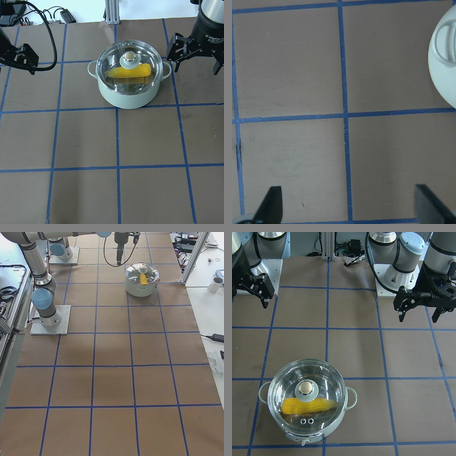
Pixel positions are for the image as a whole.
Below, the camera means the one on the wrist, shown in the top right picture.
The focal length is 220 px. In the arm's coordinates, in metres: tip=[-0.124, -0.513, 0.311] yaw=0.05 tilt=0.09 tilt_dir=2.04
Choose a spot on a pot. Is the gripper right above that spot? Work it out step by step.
Pot: at (449, 69)
Where the gripper would land: (340, 136)
Offset right in the picture ≈ 0.181 m
Offset up in the picture ≈ 0.124 m
Picture right, in the arm's axes = (cos(yaw), sin(yaw)) = (cos(0.05), sin(0.05)) = (0.999, 0.050)
Picture up, in the arm's axes = (-sin(yaw), cos(yaw)) = (-0.050, 0.999)
Move = offset right × picture right + offset up × picture up = 0.181 × (0.999, 0.050) + 0.124 × (-0.050, 0.999) = (0.175, 0.133) m
New position = tip + move = (-0.124, -0.513) + (0.175, 0.133) = (0.051, -0.380) m
Length of the move = √(0.175² + 0.133²) = 0.220 m
Lined up (within 0.02 m)? 0.220 ≥ 0.02, so no
